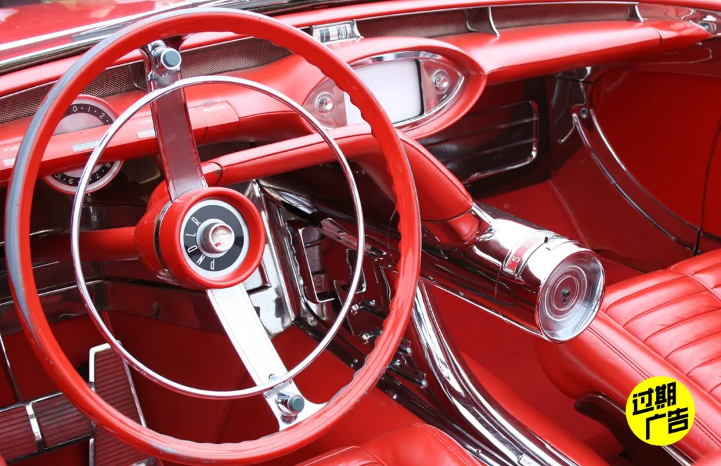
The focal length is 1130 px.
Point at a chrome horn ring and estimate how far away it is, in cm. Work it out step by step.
Pixel: (77, 239)
Edges: (195, 78), (230, 399)
Size in pixels = √((230 − 195)² + (399 − 78)²) = 323 px
Real size ≈ 28.8 cm
Depth = focal length × real size ÷ size in pixels = 1130 × 28.8 ÷ 323 = 100.8 cm
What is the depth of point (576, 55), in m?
1.574
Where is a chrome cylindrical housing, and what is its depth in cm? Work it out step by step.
Pixel: (528, 277)
Edges: (445, 253), (600, 303)
Size in pixels = √((600 − 445)² + (303 − 253)²) = 163 px
Real size ≈ 17.2 cm
Depth = focal length × real size ÷ size in pixels = 1130 × 17.2 ÷ 163 = 119.2 cm
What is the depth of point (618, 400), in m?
1.363
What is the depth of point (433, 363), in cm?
142.9
